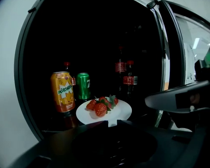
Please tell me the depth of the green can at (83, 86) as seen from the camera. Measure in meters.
0.238 meters
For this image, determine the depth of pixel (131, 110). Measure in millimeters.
140 millimeters
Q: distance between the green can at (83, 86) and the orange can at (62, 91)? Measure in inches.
4.0 inches
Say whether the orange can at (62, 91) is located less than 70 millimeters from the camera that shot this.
Nope
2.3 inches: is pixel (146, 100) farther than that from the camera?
Yep
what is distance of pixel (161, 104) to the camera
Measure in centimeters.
7.0 centimeters
